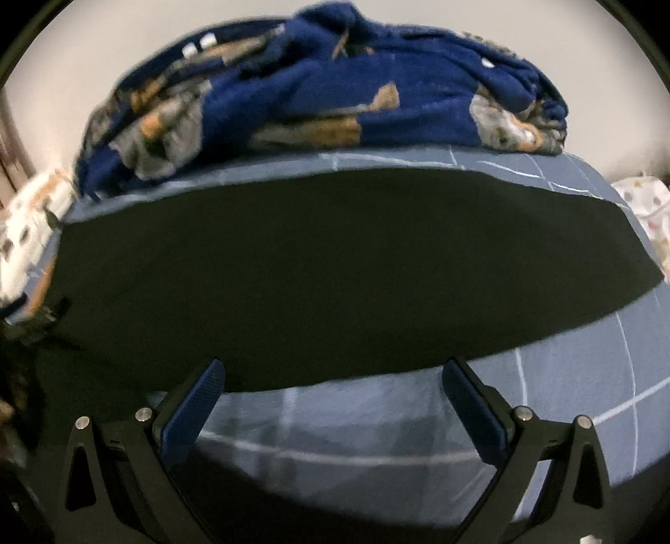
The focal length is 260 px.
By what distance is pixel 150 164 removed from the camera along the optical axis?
0.662 feet

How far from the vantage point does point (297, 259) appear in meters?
0.157

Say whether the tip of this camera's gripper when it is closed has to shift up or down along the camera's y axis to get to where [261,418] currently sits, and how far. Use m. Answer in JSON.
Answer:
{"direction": "down", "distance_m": 0.035}

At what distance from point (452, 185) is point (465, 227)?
48 mm

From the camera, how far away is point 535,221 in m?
0.163

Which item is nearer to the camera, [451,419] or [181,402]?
[181,402]

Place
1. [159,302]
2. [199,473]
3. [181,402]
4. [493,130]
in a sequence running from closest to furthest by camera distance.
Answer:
1. [181,402]
2. [199,473]
3. [159,302]
4. [493,130]

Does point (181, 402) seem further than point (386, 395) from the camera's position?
No

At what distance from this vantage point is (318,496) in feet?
0.309

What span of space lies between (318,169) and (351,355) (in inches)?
6.46

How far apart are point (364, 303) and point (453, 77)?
223 millimetres

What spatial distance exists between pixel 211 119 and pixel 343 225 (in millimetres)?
153

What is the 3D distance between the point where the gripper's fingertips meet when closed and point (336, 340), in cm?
0.8

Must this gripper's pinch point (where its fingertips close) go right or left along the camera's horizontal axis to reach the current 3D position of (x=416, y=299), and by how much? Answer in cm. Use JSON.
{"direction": "right", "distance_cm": 4.6}

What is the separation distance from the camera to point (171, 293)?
14.9 centimetres

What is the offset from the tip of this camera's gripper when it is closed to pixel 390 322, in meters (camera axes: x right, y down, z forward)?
(0.030, -0.016, 0.006)

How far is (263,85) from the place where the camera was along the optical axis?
15.9 centimetres

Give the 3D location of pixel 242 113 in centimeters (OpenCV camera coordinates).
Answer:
(-7.4, -14.0, 17.0)

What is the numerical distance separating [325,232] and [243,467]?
151mm

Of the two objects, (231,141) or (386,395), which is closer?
(386,395)

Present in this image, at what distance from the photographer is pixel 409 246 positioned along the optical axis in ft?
0.521

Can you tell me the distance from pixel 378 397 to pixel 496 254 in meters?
0.122

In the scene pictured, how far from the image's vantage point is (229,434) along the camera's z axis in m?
0.115

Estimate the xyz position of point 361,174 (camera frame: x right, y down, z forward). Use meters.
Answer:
(0.024, -0.091, 0.202)

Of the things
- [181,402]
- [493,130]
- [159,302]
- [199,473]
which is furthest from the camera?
[493,130]

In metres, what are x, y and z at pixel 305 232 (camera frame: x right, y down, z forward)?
(-0.018, -0.034, 0.169)

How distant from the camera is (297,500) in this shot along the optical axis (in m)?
0.093
